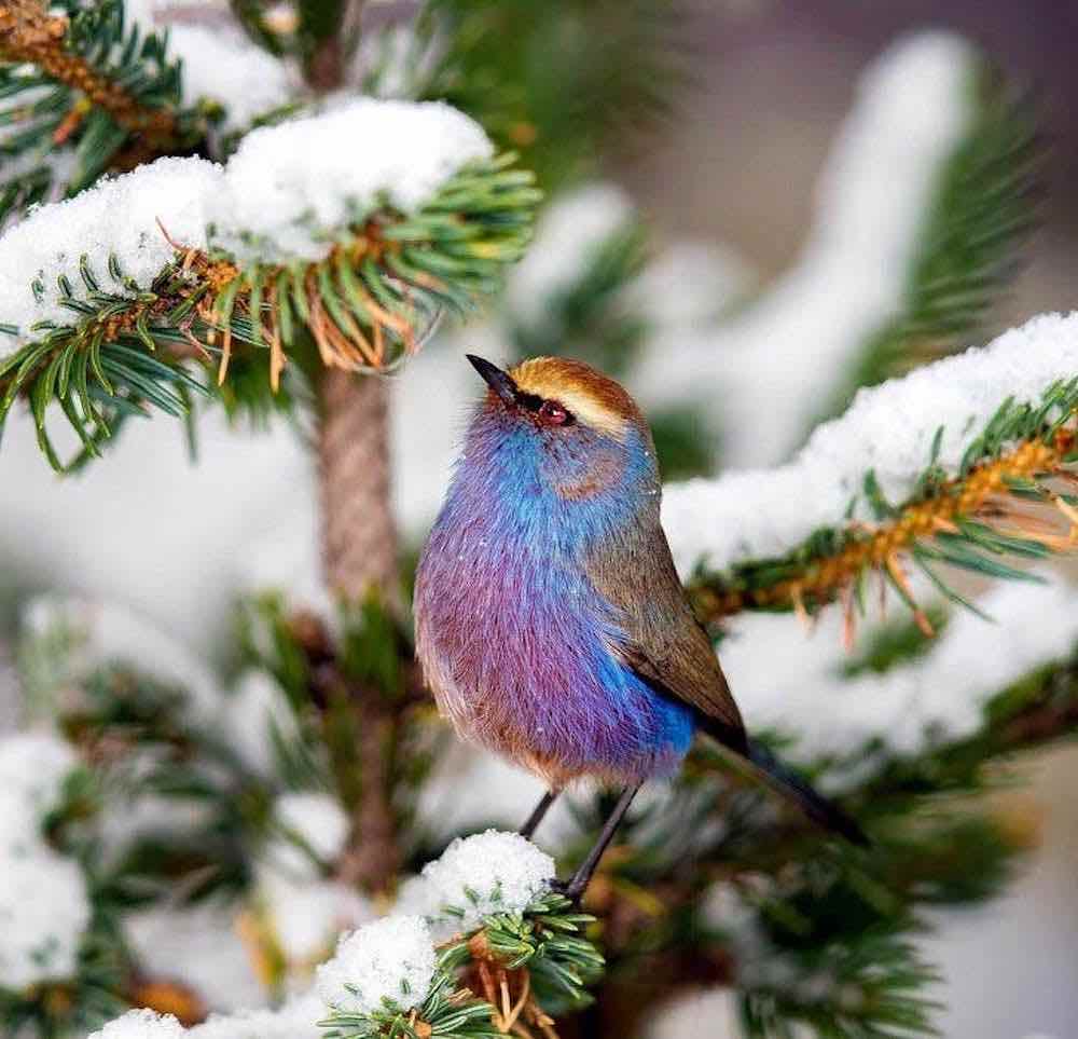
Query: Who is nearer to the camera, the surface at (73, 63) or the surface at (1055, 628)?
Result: The surface at (73, 63)
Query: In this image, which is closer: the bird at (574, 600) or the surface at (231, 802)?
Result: The bird at (574, 600)
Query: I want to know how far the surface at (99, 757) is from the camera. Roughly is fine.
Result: 14 inches
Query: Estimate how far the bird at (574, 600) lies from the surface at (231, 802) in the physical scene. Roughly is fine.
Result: 4 inches
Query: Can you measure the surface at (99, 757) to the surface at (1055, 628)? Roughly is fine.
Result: 7 inches
